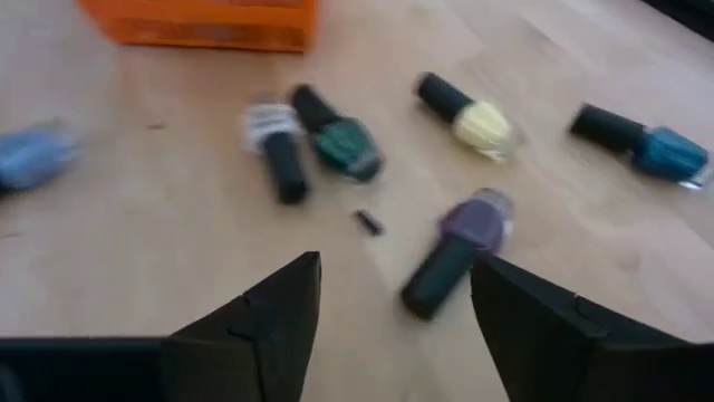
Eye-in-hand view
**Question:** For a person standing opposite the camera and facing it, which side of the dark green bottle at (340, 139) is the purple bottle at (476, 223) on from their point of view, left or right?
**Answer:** left

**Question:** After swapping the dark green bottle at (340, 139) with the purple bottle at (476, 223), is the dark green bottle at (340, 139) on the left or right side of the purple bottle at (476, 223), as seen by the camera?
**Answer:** right

